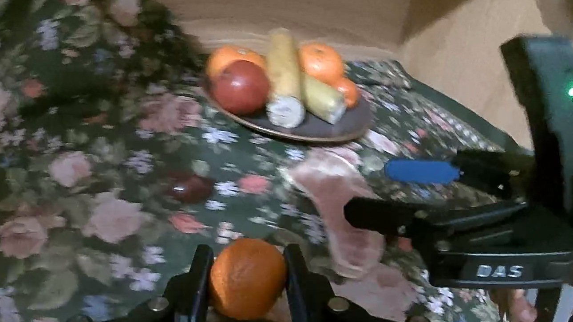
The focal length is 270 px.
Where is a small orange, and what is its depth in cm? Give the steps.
Location: (247, 276)
Endpoints: (210, 276), (284, 282)
Size in pixels = √((284 − 210)² + (282 − 276)²) = 74 px
Actual size ≈ 2.8 cm
Distance = focal length × actual size / size in pixels = 270 × 2.8 / 74 = 10.2 cm
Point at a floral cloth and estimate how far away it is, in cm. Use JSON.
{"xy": [70, 80], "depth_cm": 20.3}
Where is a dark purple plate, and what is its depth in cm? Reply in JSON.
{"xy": [356, 120], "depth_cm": 27.1}
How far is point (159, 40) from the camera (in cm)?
28.9
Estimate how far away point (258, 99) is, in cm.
22.7
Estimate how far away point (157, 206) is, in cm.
17.5
